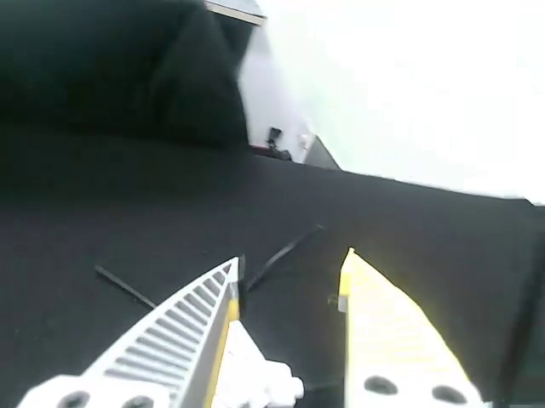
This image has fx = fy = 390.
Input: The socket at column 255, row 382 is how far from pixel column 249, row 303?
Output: As the crow flies, pixel column 249, row 303 to the socket at column 255, row 382 is 7.7cm.
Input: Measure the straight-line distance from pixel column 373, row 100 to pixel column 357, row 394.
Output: Measured in 3D, the distance from pixel column 373, row 100 to pixel column 357, row 394 is 109.7cm.
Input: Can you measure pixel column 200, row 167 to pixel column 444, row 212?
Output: From pixel column 200, row 167 to pixel column 444, row 212 it is 35.7cm.
